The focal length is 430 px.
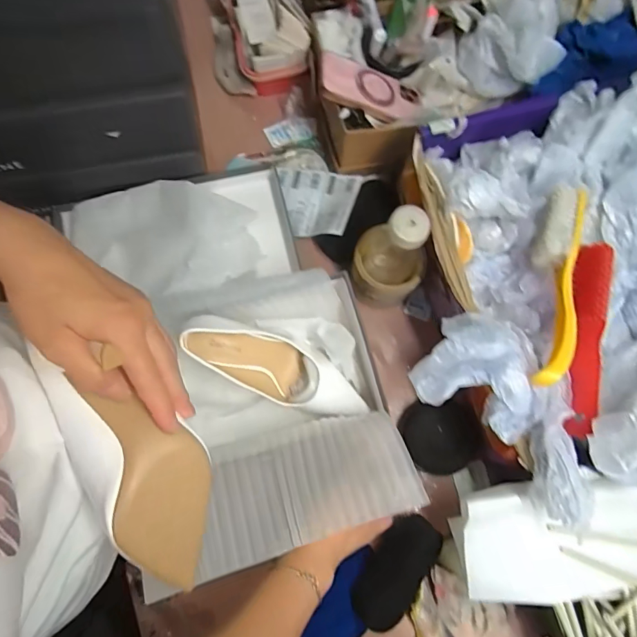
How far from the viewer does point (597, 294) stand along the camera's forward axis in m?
0.420

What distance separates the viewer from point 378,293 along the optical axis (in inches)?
21.51

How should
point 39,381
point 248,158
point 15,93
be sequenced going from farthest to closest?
point 248,158, point 15,93, point 39,381

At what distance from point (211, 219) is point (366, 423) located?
0.932 feet

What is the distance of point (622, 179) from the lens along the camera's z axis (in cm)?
45.5

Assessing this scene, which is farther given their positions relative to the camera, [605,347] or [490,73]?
[490,73]

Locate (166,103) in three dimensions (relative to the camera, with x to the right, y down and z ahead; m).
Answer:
(-0.161, -0.228, 0.459)

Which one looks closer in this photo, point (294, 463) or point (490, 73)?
point (294, 463)

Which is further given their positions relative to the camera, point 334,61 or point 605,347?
point 334,61

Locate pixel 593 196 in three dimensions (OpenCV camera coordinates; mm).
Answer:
(299, -133, 472)

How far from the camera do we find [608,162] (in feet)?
1.582

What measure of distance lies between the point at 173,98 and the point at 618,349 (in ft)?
1.750

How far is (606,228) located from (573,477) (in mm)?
270

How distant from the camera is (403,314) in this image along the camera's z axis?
0.583 m

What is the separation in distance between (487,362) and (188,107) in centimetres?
40.8

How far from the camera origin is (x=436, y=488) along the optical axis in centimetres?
53.8

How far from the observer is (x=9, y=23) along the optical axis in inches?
13.37

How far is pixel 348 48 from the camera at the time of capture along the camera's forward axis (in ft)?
1.895

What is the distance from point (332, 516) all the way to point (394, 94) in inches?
19.90

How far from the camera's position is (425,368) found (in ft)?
1.366

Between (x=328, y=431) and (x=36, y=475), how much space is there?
0.277 meters

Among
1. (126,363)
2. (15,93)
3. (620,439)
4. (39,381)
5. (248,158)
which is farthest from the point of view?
(248,158)

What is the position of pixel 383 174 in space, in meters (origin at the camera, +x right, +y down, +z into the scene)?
(0.095, -0.209, 0.629)
